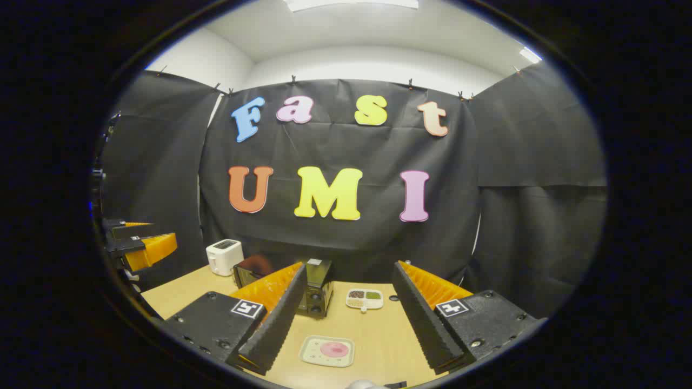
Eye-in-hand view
For the oven at 315,292 versus the point at 481,232, the deeper object is the point at 481,232.
The point at 278,212 has a depth from the camera of 88.1 centimetres.
The estimated depth of the point at 465,169 from the camera is 87.3 centimetres.
